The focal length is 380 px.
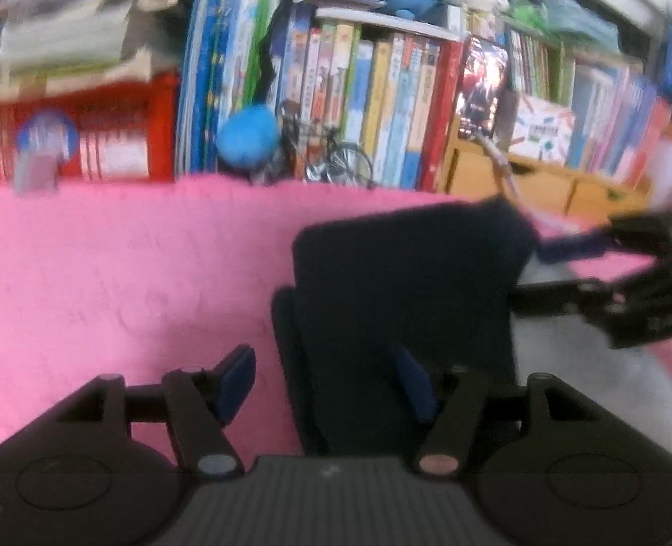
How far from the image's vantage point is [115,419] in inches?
2.58

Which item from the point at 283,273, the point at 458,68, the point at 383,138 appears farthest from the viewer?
the point at 383,138

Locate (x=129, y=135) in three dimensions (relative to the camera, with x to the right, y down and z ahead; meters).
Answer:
(-0.244, -0.161, 0.376)

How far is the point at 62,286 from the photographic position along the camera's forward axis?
22.4 cm

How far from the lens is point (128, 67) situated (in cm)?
28.1

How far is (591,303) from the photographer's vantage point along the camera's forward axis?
14.8 centimetres

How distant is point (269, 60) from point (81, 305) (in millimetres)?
341

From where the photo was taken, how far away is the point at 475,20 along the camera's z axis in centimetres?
44.0

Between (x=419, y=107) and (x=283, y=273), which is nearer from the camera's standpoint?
(x=283, y=273)

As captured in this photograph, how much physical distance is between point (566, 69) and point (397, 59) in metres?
0.313

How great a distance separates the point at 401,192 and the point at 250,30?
28.4 cm

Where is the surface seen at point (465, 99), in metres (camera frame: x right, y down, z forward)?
(0.186, -0.247, 0.476)

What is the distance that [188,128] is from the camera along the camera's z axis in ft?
1.313

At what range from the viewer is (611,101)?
1.555 feet

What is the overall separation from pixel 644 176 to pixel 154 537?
2.828ft

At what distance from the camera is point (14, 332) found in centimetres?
17.5

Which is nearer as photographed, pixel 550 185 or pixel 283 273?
pixel 283 273

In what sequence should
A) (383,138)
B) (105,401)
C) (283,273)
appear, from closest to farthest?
(105,401) → (283,273) → (383,138)

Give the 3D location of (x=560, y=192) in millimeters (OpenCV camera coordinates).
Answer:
(365, -128, 524)

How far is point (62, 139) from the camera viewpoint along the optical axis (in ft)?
1.171

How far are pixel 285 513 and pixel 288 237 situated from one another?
299mm

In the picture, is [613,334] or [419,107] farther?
[419,107]

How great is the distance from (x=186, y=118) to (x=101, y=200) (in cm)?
13.8
